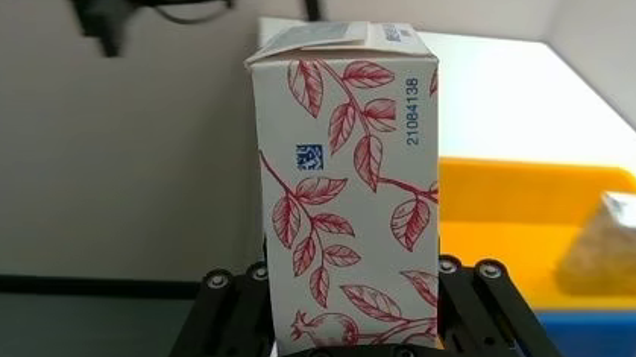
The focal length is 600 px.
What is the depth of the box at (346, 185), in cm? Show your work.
Real size ≈ 3.7 cm
Edge pixels: (263, 191), (436, 180)
Size in pixels = sqrt((436 - 263)^2 + (191 - 180)^2) = 173 px
Depth = focal length * real size / size in pixels = 600 * 3.7 / 173 = 12.8 cm
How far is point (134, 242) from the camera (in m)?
1.15
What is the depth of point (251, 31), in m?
0.93
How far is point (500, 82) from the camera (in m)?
0.86
